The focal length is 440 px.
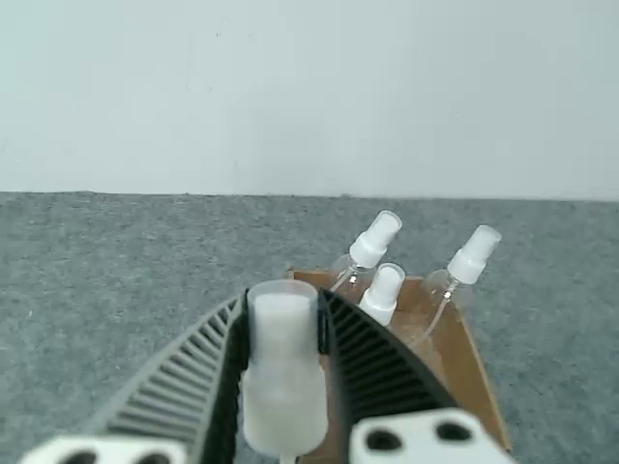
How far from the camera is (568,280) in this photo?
461 mm

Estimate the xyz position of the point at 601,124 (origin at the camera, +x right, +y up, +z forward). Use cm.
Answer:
(33.6, 13.0, 50.3)

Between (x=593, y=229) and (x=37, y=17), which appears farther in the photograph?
(x=593, y=229)

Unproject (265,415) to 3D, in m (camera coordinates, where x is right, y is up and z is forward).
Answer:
(-0.013, -0.053, 0.129)

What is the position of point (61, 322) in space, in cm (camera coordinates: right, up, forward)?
(-19.6, -6.7, 34.6)

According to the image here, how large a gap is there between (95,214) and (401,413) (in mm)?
423

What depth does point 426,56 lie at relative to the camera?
428 millimetres

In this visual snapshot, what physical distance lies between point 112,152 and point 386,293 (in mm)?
340

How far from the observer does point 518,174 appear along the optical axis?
0.554m

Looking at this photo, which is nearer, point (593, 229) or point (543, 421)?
point (543, 421)

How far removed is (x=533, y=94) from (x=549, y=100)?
2.3cm

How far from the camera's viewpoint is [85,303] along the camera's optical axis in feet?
1.186

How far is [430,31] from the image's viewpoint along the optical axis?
41.0 centimetres

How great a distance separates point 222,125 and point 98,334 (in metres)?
0.241

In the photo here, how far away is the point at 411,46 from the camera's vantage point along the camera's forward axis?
1.378 feet

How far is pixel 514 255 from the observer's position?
472mm

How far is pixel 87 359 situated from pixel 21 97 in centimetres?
26.5

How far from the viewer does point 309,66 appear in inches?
16.72

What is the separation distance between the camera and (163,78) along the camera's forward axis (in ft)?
1.371

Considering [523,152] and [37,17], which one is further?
[523,152]

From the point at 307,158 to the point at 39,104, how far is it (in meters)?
0.274
